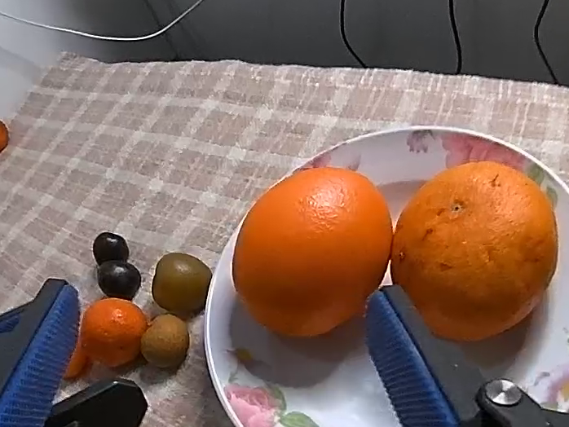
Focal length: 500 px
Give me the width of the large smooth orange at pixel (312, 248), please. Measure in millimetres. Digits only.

71

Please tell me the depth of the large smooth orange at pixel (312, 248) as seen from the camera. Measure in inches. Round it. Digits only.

7

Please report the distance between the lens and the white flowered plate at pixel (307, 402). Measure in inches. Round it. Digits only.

8

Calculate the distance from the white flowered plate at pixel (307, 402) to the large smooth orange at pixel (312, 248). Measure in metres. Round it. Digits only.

0.07

